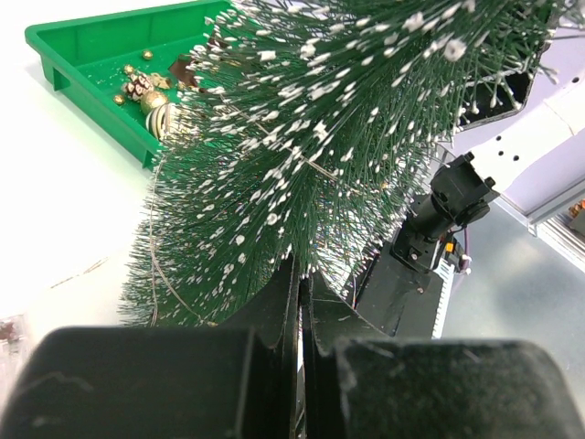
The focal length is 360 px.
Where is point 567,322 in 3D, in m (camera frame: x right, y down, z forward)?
(0.505, 0.191, 0.659)

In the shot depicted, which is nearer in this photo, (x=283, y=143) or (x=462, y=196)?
(x=283, y=143)

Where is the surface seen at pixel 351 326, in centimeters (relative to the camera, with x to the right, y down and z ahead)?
(1.2, 2.3, 7.9)

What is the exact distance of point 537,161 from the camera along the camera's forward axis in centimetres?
74.6

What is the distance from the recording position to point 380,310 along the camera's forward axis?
0.477 metres

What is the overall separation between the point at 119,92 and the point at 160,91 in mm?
59

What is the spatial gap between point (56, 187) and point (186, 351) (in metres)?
0.426

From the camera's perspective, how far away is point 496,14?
98 mm

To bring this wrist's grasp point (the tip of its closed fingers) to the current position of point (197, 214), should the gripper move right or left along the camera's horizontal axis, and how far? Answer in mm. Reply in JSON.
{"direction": "left", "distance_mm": 44}

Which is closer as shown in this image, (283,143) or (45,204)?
(283,143)

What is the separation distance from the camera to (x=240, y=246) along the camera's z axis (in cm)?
14.8

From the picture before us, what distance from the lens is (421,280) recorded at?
0.543m

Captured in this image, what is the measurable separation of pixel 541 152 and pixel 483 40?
0.427 m

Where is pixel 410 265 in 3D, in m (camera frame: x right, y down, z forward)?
(0.175, 0.070, 0.548)

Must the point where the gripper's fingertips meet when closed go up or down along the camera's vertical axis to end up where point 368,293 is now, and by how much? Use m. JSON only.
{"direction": "down", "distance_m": 0.080}

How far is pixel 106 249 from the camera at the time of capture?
365 millimetres

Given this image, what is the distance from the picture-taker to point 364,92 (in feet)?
0.356

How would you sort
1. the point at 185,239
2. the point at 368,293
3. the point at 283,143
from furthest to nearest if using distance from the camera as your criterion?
the point at 368,293 > the point at 185,239 > the point at 283,143

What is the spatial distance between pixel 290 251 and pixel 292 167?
3.4 centimetres

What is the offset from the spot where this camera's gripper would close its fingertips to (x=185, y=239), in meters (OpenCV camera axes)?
(-0.052, -0.010, 0.013)

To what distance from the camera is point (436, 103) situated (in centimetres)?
11.2

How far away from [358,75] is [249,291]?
96mm

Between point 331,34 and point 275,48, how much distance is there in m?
0.019

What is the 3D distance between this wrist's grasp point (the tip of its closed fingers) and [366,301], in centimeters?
35.1

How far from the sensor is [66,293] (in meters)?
0.326

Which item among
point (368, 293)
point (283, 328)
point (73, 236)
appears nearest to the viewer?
point (283, 328)

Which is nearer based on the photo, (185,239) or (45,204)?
(185,239)
